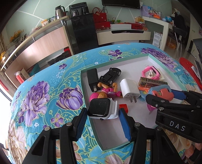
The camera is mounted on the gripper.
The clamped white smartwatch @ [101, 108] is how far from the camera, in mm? 111 millimetres.
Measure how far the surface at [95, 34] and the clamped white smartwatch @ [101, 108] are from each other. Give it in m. Looks like 1.254 metres.
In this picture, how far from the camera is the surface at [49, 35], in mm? Maybe 825 millimetres.
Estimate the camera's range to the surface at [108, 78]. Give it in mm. Roughly 204 millimetres from the viewpoint.
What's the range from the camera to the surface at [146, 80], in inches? About 6.4 inches from the camera.
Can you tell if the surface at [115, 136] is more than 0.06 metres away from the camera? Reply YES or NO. YES
